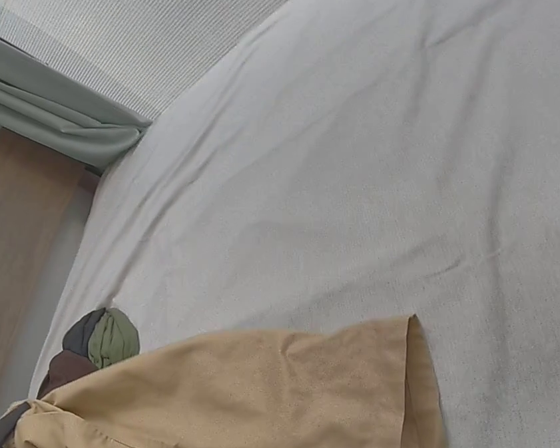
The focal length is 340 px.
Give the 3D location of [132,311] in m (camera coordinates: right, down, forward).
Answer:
(-0.267, 0.154, 0.576)

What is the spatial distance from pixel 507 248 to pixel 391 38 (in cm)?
38.9

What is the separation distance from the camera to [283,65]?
711 millimetres

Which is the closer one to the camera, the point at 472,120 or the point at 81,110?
the point at 472,120

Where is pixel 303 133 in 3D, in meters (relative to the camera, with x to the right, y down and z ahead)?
(0.036, -0.132, 0.519)

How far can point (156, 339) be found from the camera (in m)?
0.478

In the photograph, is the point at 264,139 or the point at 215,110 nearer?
the point at 264,139

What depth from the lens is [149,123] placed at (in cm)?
128.8

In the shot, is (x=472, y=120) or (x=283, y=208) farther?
(x=283, y=208)

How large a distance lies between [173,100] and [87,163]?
16.75 inches

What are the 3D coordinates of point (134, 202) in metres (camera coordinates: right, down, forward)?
(-0.376, -0.067, 0.862)

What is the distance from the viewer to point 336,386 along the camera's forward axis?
23.8 cm

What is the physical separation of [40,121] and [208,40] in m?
0.676

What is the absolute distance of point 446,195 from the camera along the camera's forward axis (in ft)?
1.026

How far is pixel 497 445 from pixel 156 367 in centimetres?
29.8

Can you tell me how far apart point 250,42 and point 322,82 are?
0.523 metres

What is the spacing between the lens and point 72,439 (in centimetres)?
25.6

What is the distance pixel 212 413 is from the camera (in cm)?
26.6

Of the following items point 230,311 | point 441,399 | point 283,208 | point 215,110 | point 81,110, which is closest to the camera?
point 441,399

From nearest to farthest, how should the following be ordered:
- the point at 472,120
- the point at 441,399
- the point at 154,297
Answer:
the point at 441,399, the point at 472,120, the point at 154,297

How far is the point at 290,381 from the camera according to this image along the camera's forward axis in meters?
0.252

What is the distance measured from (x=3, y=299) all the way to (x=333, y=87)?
1065 millimetres

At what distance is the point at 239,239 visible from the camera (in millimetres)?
477
